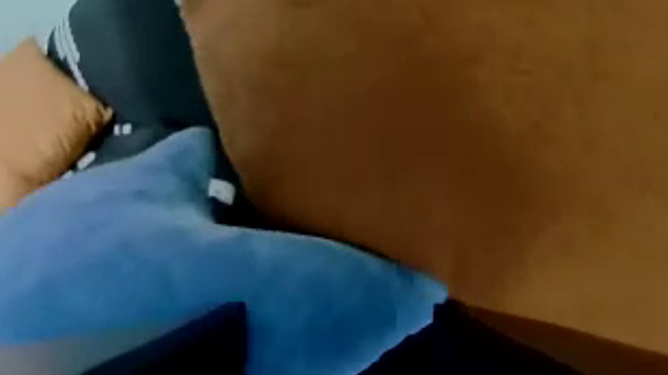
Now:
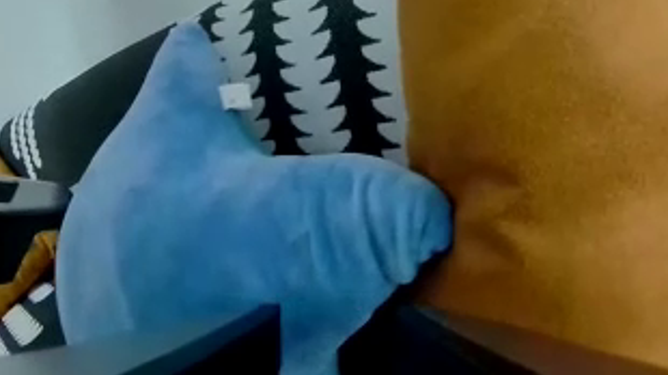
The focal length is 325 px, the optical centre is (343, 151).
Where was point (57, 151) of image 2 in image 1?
[93, 52]
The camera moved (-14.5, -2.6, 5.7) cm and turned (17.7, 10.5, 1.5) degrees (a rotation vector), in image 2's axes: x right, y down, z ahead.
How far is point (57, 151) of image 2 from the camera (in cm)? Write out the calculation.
Same point in image 1: (93, 52)
Lens distortion: too large to triangulate
Estimated depth ≈ 43.3 cm
